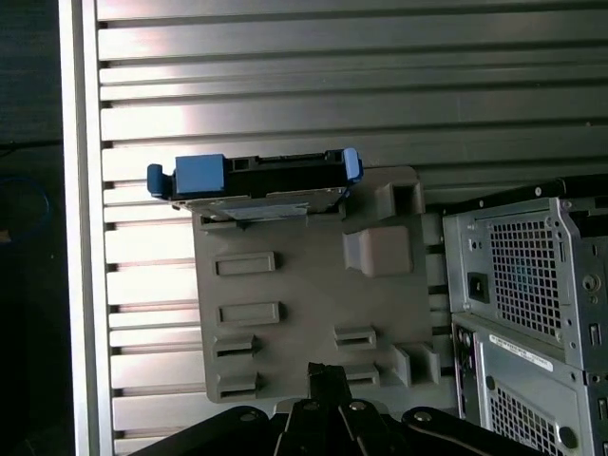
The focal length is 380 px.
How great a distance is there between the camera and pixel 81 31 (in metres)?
0.368

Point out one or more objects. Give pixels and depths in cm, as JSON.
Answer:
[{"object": "computer case", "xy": [532, 313], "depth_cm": 25.5}]

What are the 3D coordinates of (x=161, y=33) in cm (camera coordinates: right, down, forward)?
(-14.1, -19.6, 36.7)

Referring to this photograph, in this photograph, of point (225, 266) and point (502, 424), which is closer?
point (502, 424)

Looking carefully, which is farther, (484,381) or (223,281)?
(223,281)

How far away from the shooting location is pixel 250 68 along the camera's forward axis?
1.208 ft

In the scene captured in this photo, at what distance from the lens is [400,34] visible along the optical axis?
1.222 ft

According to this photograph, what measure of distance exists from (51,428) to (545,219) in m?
1.472

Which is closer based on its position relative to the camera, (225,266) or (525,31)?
(225,266)

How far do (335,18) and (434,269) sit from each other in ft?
0.876

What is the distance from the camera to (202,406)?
35.6 centimetres

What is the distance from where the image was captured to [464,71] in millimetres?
373

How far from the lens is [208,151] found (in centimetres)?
36.5

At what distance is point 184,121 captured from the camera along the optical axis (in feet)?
1.198

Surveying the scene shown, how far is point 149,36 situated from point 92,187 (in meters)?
0.159

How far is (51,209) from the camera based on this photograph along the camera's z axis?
1.188 meters

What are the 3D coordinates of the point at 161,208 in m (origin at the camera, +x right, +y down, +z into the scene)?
(-0.139, -0.023, 0.362)

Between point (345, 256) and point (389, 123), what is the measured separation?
0.138 m
